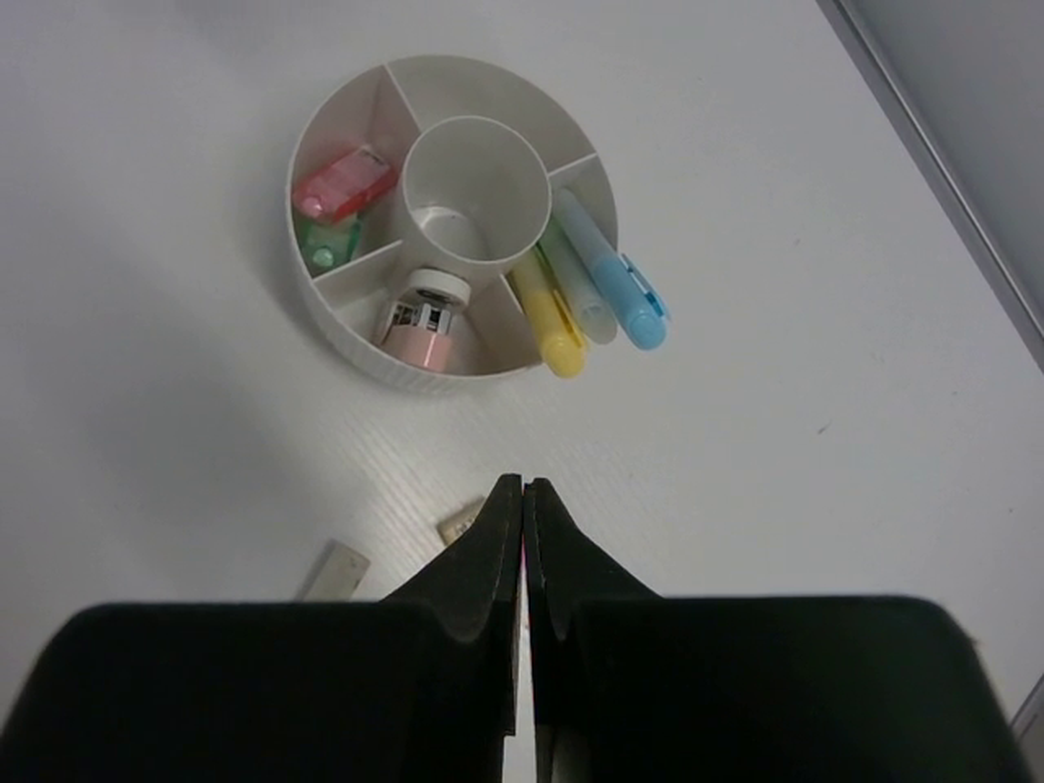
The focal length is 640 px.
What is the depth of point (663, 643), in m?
0.032
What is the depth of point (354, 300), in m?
0.298
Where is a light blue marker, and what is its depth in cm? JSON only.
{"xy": [640, 309], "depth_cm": 24.5}
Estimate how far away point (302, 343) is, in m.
0.341
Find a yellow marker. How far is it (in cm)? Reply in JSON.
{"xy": [560, 341], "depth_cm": 25.7}
